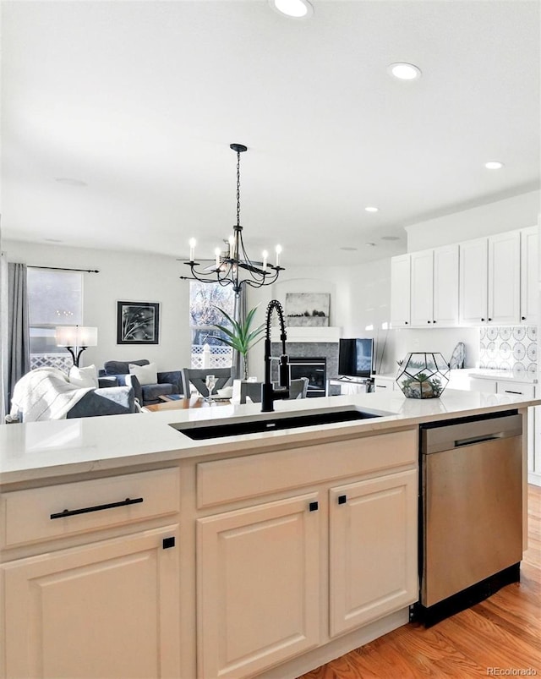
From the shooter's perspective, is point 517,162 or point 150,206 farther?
point 150,206

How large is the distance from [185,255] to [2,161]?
13.0ft

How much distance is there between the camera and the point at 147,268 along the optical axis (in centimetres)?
747

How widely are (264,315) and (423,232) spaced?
385cm

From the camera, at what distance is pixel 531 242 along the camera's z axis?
12.7ft

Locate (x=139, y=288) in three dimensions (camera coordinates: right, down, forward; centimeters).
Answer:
(-216, -83, 741)

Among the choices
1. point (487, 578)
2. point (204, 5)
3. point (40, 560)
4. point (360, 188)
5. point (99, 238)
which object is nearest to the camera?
point (40, 560)

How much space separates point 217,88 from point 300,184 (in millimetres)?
1667

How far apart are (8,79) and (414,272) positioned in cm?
404

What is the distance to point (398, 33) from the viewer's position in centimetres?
195

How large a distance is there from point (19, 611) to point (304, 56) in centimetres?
237

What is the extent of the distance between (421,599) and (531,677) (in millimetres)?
436

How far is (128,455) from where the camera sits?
126 cm

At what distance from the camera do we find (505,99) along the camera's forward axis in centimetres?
248

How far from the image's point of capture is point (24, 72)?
2275 mm

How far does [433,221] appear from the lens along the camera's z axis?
501 cm

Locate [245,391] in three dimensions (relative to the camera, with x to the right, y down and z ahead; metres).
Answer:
(-0.19, 0.40, 3.46)

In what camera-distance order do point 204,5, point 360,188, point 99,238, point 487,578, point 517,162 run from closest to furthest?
point 204,5, point 487,578, point 517,162, point 360,188, point 99,238

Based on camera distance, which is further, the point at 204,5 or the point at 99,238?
the point at 99,238

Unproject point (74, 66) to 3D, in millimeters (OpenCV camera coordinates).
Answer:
(-965, -1346, 2221)

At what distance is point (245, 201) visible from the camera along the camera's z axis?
14.7 ft

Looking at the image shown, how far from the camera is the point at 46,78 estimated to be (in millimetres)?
2326

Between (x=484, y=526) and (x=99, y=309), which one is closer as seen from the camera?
(x=484, y=526)
